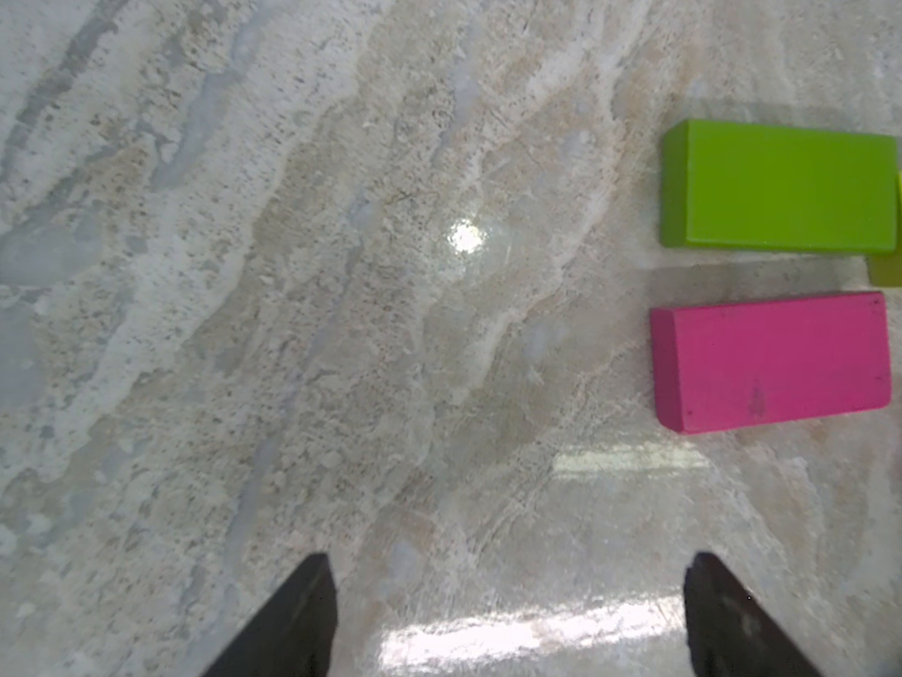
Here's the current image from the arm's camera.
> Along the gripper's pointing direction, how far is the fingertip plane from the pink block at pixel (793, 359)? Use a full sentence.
Along the tool axis, the pink block at pixel (793, 359) sits beyond the tool tip by 5 centimeters.
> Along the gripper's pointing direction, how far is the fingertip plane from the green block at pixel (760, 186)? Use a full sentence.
Along the tool axis, the green block at pixel (760, 186) sits beyond the tool tip by 7 centimeters.
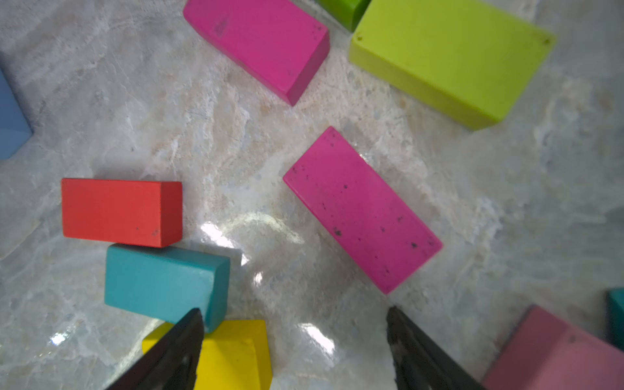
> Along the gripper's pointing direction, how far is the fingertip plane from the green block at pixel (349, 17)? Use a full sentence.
Along the tool axis, the green block at pixel (349, 17) sits beyond the tool tip by 5 centimeters.
